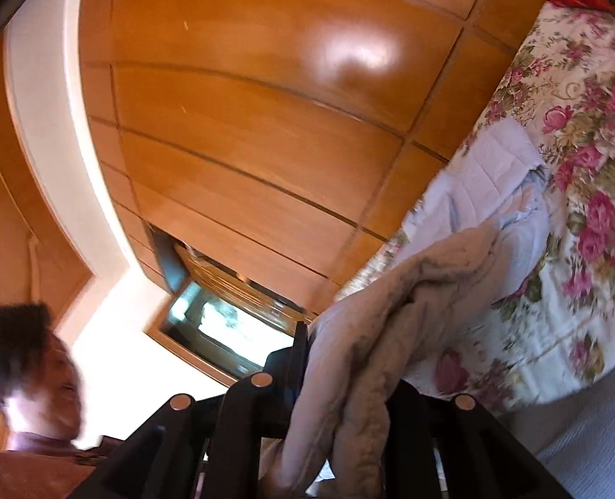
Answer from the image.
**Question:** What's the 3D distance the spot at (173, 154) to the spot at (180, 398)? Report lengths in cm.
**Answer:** 128.8 cm

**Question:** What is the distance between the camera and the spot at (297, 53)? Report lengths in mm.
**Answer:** 596 mm

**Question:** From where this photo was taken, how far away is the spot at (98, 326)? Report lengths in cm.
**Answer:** 217.2 cm

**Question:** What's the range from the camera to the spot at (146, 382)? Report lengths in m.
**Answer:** 2.088 m

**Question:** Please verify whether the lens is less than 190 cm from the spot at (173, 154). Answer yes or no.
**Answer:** Yes

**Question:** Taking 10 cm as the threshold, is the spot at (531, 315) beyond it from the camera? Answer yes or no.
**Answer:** Yes

